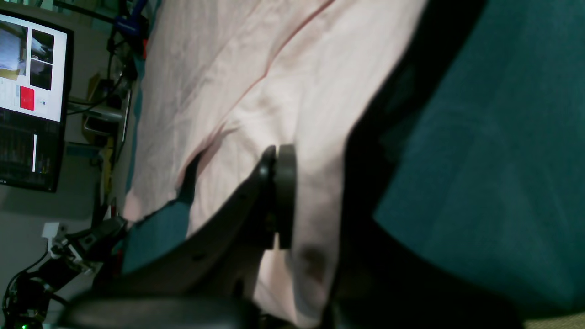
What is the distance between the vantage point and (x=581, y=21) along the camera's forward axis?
68mm

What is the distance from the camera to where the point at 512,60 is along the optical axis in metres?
0.080

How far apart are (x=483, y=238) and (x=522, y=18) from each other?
0.233ft

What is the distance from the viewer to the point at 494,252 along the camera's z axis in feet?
0.257

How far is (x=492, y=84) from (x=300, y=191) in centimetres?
7.2

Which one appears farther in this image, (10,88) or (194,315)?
(10,88)

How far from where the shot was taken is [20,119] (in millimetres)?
810

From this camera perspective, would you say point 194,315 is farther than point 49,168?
No

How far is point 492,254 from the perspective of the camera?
78 millimetres

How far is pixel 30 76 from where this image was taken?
773 mm

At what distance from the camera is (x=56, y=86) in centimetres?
80.3

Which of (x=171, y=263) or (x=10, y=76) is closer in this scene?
(x=171, y=263)

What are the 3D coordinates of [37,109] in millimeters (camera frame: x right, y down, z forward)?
(-845, -184, 815)

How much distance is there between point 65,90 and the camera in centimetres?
81.9

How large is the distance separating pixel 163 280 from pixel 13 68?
1139mm

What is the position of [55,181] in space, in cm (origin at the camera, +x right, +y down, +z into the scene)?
(-88.3, 6.2, 91.7)

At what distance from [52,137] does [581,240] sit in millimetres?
1208

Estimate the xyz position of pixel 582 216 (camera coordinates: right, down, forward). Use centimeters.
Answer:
(7.8, 1.4, 6.6)

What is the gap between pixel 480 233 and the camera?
0.080m

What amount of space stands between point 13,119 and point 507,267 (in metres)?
1.238

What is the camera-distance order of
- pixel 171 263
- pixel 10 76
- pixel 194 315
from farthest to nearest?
pixel 10 76 → pixel 171 263 → pixel 194 315

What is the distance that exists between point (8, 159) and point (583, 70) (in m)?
1.313

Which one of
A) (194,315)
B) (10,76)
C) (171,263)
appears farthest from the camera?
(10,76)
